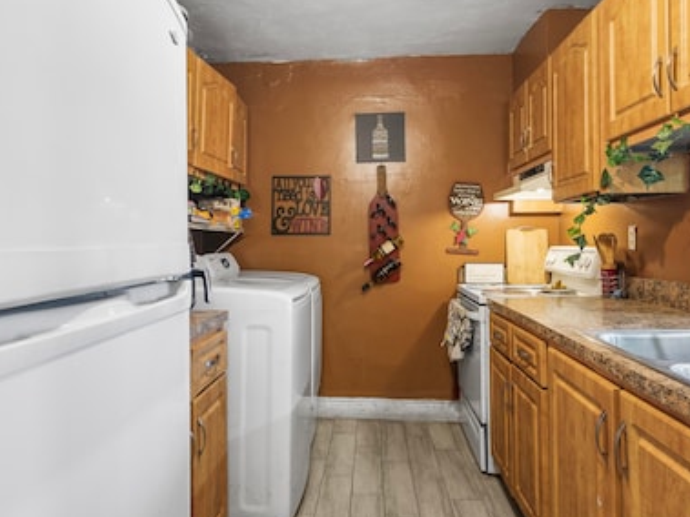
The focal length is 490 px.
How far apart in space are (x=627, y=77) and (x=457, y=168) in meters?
1.64

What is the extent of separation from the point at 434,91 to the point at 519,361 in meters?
2.05

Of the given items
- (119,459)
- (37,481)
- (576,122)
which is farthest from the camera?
(576,122)

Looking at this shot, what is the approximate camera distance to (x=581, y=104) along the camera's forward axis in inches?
80.9

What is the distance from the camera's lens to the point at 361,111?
132 inches

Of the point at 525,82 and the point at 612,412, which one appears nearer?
the point at 612,412

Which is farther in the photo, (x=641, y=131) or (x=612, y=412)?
(x=641, y=131)

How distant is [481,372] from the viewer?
2.57m

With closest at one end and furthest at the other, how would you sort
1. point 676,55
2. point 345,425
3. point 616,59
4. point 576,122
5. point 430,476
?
point 676,55, point 616,59, point 576,122, point 430,476, point 345,425

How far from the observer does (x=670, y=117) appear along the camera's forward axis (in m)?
1.51

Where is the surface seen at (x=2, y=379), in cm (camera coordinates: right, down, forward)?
(-35, 12, 49)

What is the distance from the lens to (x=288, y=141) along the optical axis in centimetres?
339

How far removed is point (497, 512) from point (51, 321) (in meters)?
2.19

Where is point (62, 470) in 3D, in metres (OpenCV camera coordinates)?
(-0.35, 0.26, 0.61)

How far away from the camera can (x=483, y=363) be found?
8.35 feet

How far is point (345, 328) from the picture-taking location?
3396mm

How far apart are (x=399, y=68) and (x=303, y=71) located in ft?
2.21

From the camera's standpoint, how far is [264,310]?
2.08 metres

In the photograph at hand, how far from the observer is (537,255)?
10.4 feet

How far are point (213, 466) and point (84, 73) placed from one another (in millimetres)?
1547

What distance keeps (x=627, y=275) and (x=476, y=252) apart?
1.09 meters

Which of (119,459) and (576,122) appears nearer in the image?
(119,459)

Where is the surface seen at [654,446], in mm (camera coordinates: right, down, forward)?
(649, 392, 1069)
